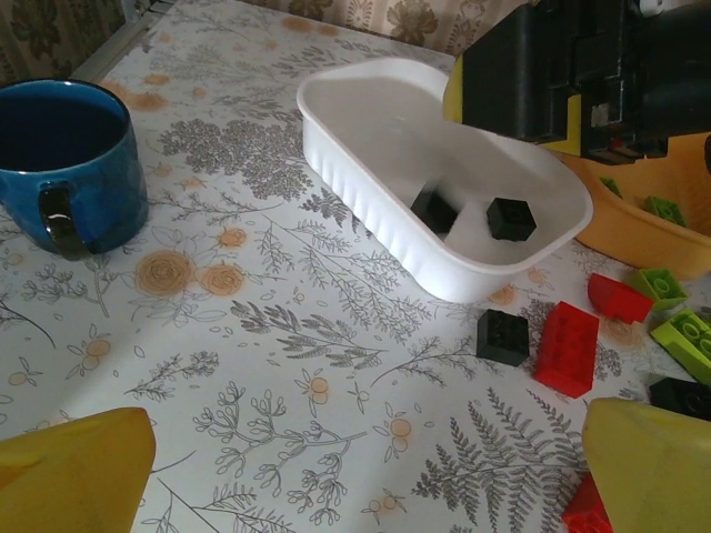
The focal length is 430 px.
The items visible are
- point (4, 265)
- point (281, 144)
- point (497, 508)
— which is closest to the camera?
point (497, 508)

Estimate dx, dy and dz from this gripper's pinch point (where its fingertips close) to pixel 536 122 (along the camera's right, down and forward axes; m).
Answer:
(0.080, -0.101, 0.106)

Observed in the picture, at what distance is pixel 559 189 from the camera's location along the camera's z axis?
0.365m

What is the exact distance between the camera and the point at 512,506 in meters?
0.257

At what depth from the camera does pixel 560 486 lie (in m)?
0.268

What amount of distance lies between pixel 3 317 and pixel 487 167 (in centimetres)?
39.5

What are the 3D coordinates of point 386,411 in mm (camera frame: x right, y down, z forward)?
(17, 92, 277)

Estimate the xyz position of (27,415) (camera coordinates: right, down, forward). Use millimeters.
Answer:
(-185, 83, 238)

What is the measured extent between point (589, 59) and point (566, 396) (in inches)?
8.85

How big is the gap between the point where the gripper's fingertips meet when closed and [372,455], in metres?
0.184

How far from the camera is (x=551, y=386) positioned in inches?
12.14

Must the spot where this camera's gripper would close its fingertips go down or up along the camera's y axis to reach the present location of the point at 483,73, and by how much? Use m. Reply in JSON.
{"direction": "up", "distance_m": 0.129}

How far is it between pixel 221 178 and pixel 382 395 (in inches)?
8.91

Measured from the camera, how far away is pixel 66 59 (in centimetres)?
48.0

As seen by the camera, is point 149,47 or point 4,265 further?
point 149,47

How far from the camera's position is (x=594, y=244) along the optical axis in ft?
1.286

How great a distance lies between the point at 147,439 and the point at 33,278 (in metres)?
0.259

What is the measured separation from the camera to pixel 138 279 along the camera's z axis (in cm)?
30.0

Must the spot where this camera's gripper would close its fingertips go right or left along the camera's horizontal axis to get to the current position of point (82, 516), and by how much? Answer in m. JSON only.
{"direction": "left", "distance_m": 0.049}

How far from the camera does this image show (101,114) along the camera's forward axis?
288 millimetres

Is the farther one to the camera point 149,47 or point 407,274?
point 149,47

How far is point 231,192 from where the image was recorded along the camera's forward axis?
1.191ft

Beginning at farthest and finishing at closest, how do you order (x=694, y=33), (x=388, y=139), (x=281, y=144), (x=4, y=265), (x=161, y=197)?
(x=388, y=139) → (x=281, y=144) → (x=161, y=197) → (x=4, y=265) → (x=694, y=33)

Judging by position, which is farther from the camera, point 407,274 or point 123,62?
point 123,62

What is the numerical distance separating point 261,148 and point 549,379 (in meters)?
0.310

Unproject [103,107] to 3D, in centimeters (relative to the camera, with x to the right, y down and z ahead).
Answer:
(-17.0, -10.6, 28.4)

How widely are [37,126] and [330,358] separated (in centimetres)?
24.5
